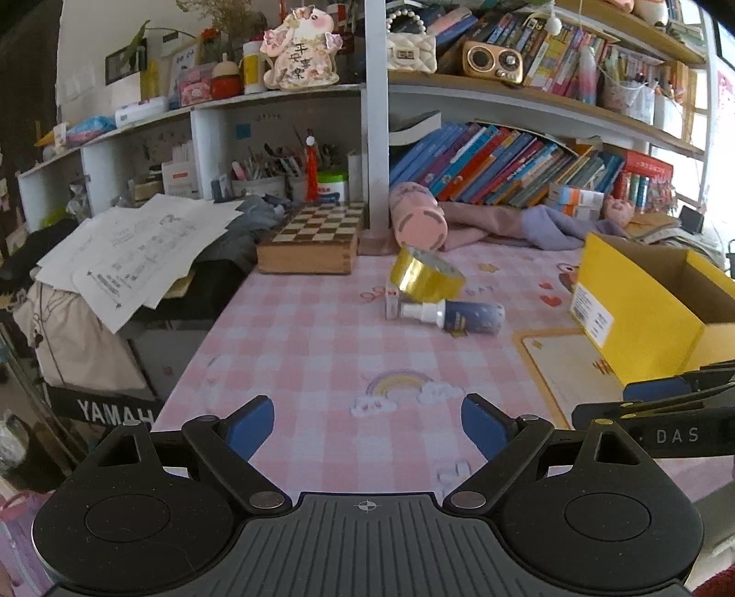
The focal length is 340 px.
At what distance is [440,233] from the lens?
0.55 meters

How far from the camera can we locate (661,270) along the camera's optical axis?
382 mm

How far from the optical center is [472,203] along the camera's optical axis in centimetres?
75.2

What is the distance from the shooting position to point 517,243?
0.63 meters

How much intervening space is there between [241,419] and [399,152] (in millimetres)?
739

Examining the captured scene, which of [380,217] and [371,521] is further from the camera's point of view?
[380,217]

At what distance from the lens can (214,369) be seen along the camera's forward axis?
33.3 cm

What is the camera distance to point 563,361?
336 millimetres

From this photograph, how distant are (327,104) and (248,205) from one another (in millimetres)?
465

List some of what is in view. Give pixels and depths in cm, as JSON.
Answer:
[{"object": "dark blue spray bottle", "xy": [453, 316], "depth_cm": 37.4}, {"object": "pink cylinder case", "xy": [416, 223], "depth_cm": 53.7}, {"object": "gold tape roll", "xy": [425, 275], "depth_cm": 39.3}, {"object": "open yellow box", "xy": [643, 312], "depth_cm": 26.7}, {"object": "wooden chessboard box", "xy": [313, 244], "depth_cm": 49.5}]

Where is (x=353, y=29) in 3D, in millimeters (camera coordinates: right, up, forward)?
(-32, 597, 526)

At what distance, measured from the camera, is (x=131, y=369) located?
19.82 inches

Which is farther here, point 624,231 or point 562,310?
point 624,231

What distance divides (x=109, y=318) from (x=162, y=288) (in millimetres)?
104

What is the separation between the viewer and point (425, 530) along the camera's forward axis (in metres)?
0.05

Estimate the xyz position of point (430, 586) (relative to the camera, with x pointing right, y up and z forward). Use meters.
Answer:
(0.009, -0.040, 0.039)

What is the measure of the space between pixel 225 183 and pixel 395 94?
19.94 inches

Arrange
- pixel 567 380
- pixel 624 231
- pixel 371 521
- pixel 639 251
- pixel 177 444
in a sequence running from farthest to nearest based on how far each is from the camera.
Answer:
pixel 624 231, pixel 639 251, pixel 567 380, pixel 177 444, pixel 371 521
